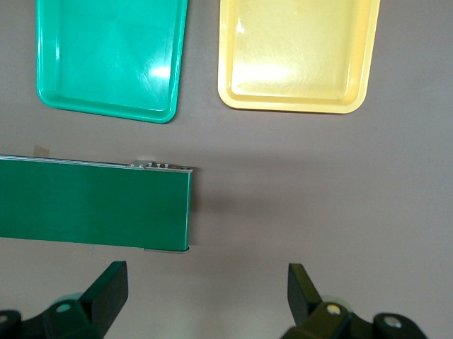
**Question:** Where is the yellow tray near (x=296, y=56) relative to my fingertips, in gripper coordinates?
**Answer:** 13.8 cm right, 22.8 cm up and 36.0 cm forward

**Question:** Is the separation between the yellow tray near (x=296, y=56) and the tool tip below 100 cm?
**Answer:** yep

